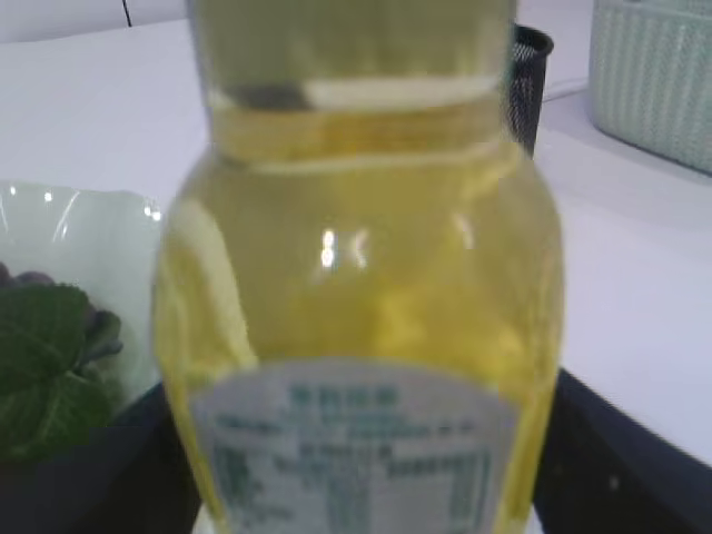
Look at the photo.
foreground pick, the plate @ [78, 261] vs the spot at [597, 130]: the plate @ [78, 261]
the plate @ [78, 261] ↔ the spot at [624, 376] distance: 234 millimetres
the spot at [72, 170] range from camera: 406 millimetres
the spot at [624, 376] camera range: 222 millimetres
